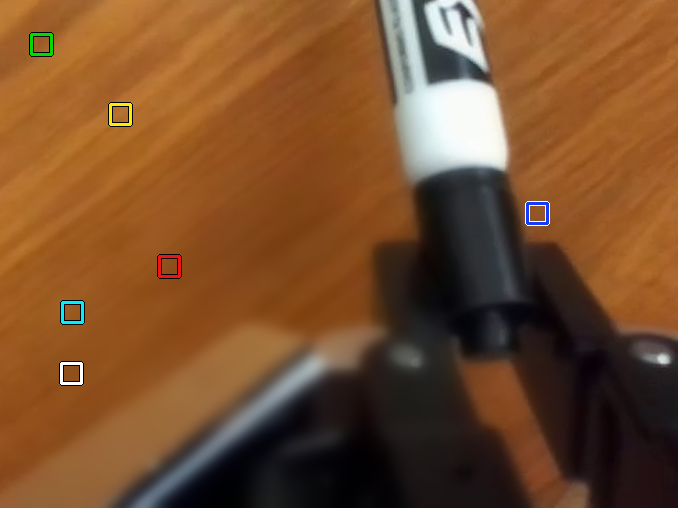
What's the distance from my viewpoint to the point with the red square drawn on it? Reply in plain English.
About 27.8 cm from the camera.
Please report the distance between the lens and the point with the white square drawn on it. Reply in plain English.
It's roughly 28.0 cm from the lens.
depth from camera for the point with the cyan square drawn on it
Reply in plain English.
27.6 cm, roughly.
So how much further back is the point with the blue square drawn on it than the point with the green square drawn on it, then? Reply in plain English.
About 4.3 cm further away.
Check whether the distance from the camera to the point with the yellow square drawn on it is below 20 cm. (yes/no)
No
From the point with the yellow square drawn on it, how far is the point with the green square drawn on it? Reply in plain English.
Looks like 2.7 cm.
